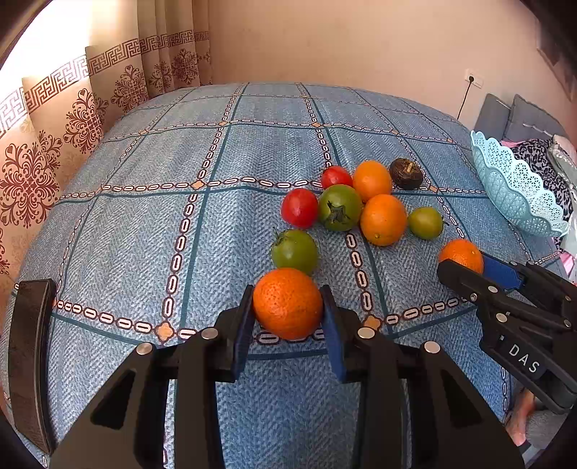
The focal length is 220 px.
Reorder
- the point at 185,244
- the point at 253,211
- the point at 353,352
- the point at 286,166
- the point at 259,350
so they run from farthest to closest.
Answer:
the point at 286,166
the point at 253,211
the point at 185,244
the point at 259,350
the point at 353,352

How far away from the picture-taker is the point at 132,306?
116 millimetres

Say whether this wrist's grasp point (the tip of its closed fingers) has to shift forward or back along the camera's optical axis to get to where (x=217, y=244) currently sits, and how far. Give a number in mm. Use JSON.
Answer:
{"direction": "forward", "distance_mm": 21}

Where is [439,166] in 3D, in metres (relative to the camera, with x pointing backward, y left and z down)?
(-0.243, -0.214, -0.098)

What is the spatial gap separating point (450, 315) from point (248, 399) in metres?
0.149

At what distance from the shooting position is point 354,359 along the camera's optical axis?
6.6 cm

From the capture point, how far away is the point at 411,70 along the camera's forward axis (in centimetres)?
81.1

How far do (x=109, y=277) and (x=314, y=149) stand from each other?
0.237m

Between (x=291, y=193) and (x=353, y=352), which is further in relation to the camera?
(x=291, y=193)

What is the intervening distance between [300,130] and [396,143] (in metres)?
0.140

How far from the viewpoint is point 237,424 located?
84 mm

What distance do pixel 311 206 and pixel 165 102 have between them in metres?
0.412

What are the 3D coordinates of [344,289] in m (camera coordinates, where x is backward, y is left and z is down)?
(-0.140, -0.038, 0.034)

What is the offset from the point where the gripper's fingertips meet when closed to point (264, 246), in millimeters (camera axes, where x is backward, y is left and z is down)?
(-26, 15, -28)

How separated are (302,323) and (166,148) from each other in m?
0.245

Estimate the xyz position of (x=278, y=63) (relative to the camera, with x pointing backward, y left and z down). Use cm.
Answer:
(-85.1, 3.8, -85.8)

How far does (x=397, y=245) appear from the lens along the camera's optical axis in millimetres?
163

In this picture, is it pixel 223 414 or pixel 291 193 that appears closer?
pixel 223 414

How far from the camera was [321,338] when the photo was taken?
0.393 ft

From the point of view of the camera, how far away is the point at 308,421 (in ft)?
0.288

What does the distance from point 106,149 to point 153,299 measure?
26.8cm

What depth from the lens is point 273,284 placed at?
10.2 cm

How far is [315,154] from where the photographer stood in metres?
0.229

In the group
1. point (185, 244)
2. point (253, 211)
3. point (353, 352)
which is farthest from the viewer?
point (253, 211)

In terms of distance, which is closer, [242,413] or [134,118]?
[242,413]

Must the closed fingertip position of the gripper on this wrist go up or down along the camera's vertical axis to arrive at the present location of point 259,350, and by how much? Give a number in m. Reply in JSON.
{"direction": "down", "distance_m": 0.029}

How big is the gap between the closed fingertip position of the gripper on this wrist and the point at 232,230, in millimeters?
61
